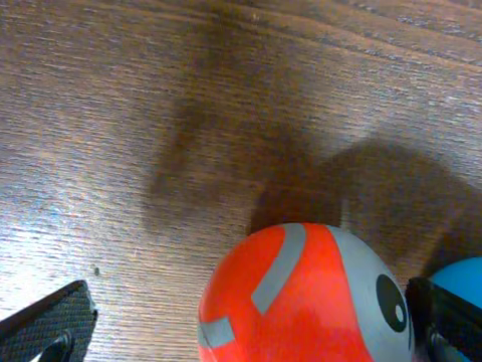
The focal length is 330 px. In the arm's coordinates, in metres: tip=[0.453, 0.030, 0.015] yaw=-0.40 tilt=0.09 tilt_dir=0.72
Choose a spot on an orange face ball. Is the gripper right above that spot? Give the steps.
Orange face ball: at (303, 302)
Where the gripper would land: (247, 247)
Error right in the picture ≈ 0.012 m
Error up in the picture ≈ 0.014 m (measured parallel to the ground, though from here the point appears below the landing spot)
Picture right, in the arm's axes = (cos(yaw), sin(yaw)) = (cos(-0.40), sin(-0.40)) = (0.921, -0.389)
Picture up, in the arm's axes = (-sin(yaw), cos(yaw)) = (0.389, 0.921)
Move = error right × picture right + error up × picture up = 0.012 × (0.921, -0.389) + 0.014 × (0.389, 0.921) = (0.016, 0.008) m
Goal = tip + move = (0.453, 0.030) + (0.016, 0.008) = (0.469, 0.038) m
Length of the move = √(0.016² + 0.008²) = 0.018 m
Lined up (within 0.02 m)? 0.018 < 0.02, so yes
